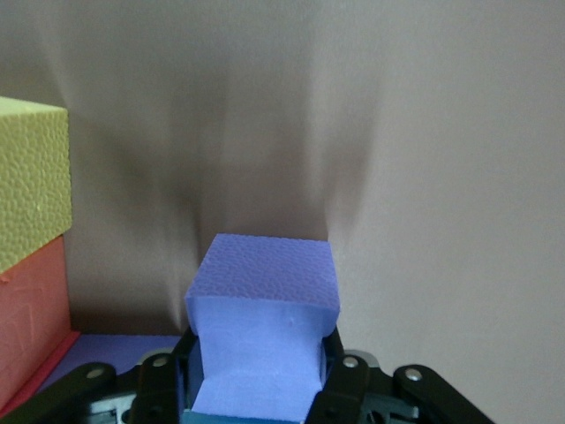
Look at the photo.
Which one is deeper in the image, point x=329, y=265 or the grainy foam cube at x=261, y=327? Point x=329, y=265
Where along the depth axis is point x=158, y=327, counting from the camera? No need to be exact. About 20 cm
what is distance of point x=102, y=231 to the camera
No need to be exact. About 18 cm
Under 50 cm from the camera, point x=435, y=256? Yes
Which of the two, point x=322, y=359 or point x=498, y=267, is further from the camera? Point x=498, y=267
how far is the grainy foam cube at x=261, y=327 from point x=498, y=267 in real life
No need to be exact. About 14 cm
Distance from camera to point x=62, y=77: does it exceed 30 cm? No
